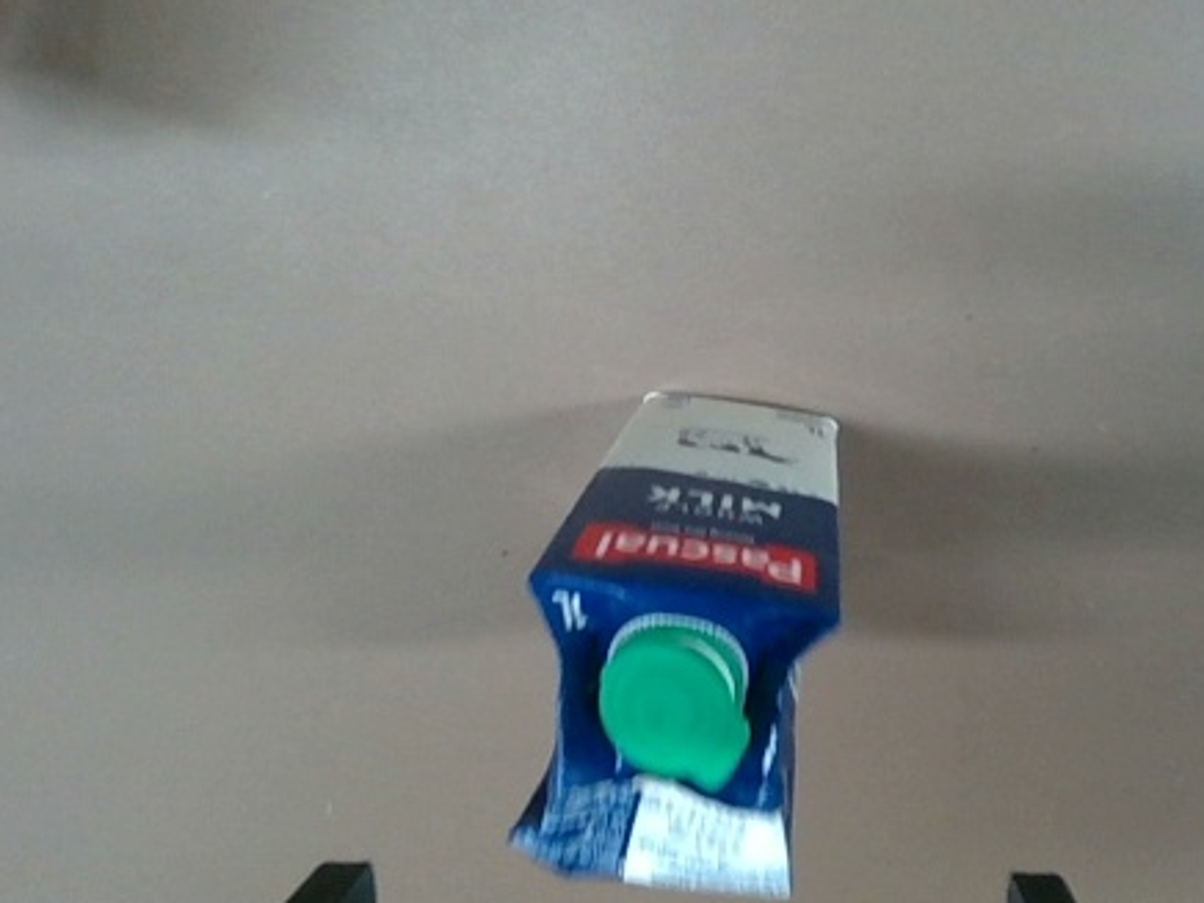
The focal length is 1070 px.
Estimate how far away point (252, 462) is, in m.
0.434
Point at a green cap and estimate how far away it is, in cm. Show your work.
Position in the image: (675, 669)
Edge pixels: (675, 617), (675, 777)
Apparent size = 777 - 617 = 160 px
True size ≈ 3.6 cm
Distance from the camera = focal length × true size / apparent size = 1070 × 3.6 / 160 = 24.1 cm
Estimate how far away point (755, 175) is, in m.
0.391
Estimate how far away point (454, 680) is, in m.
0.462
